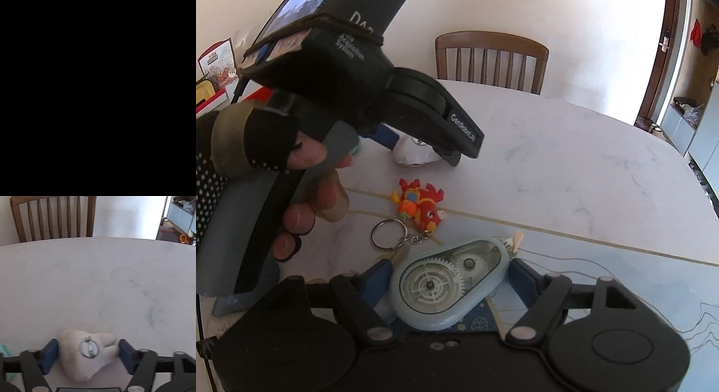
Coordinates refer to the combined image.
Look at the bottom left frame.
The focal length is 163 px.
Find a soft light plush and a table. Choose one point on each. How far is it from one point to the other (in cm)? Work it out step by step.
Soft light plush: at (83, 358), depth ≈ 13.1 cm
Table: at (68, 280), depth ≈ 23.0 cm
Gap in the image plane ≈ 8.3 cm
Depth gap = 23.0 − 13.1 = 9.9 cm
Total distance = √(gap in the image plane² + depth gap²) = √(8.3² + 9.9²) = 12.9 cm
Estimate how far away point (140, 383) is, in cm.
6.3
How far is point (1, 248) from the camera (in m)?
0.287
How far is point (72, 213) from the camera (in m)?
0.812
